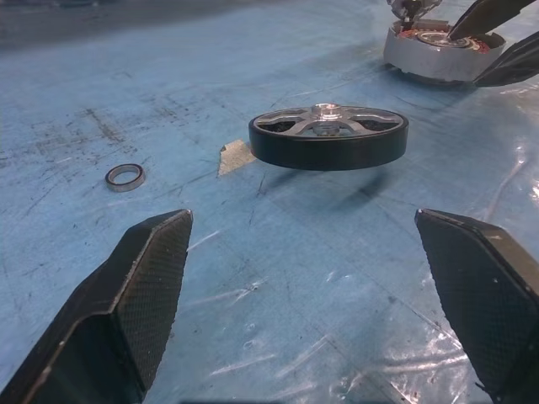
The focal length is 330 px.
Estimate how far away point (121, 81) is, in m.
0.280
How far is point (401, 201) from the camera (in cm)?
16.9
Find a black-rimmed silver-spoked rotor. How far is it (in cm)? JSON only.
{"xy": [369, 140], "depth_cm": 14.2}
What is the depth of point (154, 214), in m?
0.161
